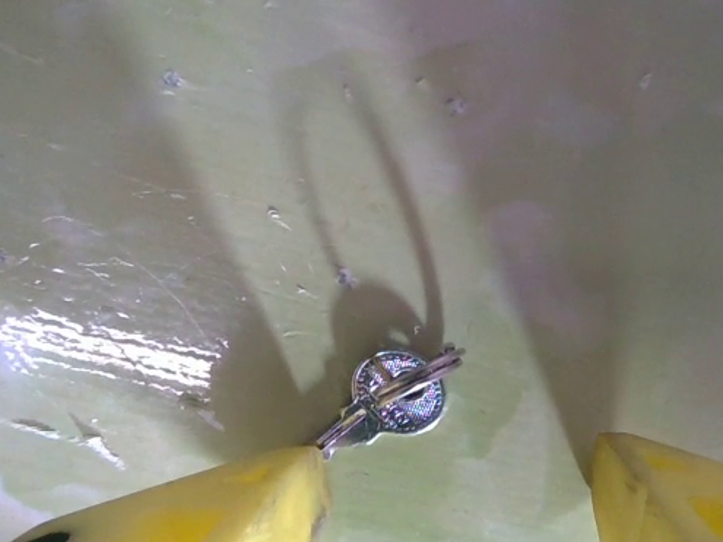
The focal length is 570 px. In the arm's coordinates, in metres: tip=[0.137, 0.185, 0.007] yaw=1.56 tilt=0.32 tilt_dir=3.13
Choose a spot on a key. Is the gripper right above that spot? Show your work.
Key: at (396, 393)
Spot straight below the gripper: (454, 462)
Gap right in the picture ≈ -0.009 m
Gap up in the picture ≈ 0.012 m
Picture right, in the arm's axes = (cos(yaw), sin(yaw)) = (cos(1.56), sin(1.56)) = (0.011, 1.000)
Picture up, in the arm's axes = (-sin(yaw), cos(yaw)) = (-1.000, 0.011)
Move = gap right × picture right + gap up × picture up = -0.009 × (0.011, 1.000) + 0.012 × (-1.000, 0.011) = (-0.012, -0.009) m
New position = tip + move = (0.137, 0.185) + (-0.012, -0.009) = (0.125, 0.176) m
Length of the move = √((-0.012)² + (-0.009)²) = 0.015 m
Lined up (within 0.02 m)? 0.015 < 0.02, so yes
